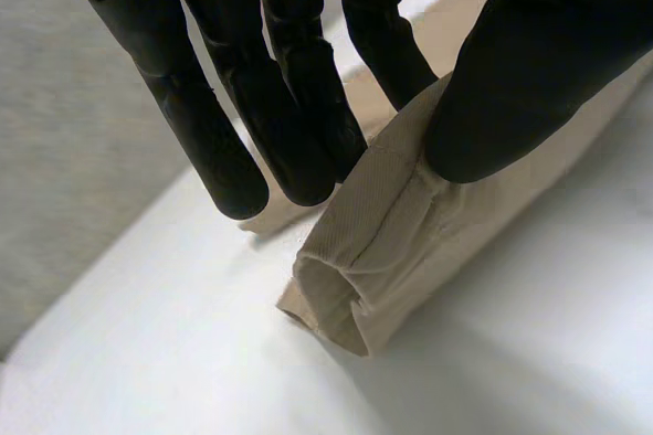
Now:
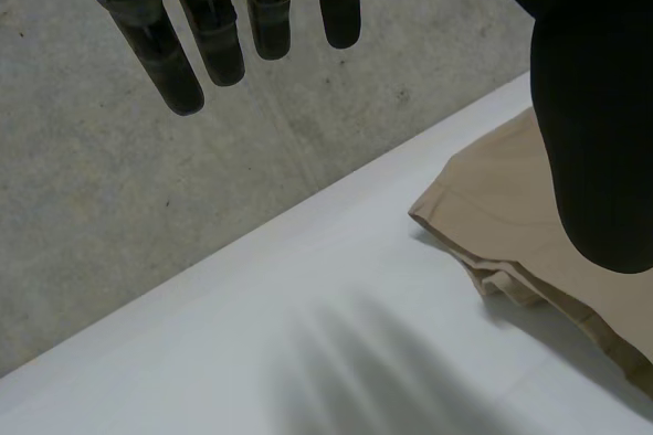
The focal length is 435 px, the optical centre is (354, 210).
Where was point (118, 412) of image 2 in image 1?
[164, 312]
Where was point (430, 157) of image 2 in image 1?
[342, 51]
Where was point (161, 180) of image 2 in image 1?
[103, 128]
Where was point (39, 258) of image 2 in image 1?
[15, 228]
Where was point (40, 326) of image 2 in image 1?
[40, 284]
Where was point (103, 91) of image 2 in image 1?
[12, 53]
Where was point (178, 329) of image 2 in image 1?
[179, 246]
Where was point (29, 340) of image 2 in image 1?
[35, 298]
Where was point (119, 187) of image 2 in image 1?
[66, 144]
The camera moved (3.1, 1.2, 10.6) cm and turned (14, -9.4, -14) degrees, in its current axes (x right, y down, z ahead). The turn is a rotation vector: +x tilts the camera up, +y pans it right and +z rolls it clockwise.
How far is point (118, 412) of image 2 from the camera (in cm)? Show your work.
In image 1: (164, 312)
Lens distortion: small
Corrected for the turn = (164, 312) rotated by (-14, 9.4, 14) degrees = (201, 379)
Shift in x = 201 − 118 = 83 px
Pixels from centre = 201 − 354 = -153 px
Depth = (focal length × move right − pixels from centre × move ahead) / shift = (435 × 3.1 − (-153) × 10.6) / 83 = (1348.5 − (-1621.8)) / 83 = 2970.3 / 83 = 35.8 cm
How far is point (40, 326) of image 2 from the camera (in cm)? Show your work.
In image 1: (40, 284)
Lens distortion: small
Corrected for the turn = (40, 284) rotated by (-14, 9.4, 14) degrees = (105, 317)
Shift in x = 105 − 40 = 65 px
Pixels from centre = 105 − 354 = -249 px
Depth = (focal length × move right − pixels from centre × move ahead) / shift = (435 × 3.1 − (-249) × 10.6) / 65 = (1348.5 − (-2639.4)) / 65 = 3987.9 / 65 = 61.4 cm
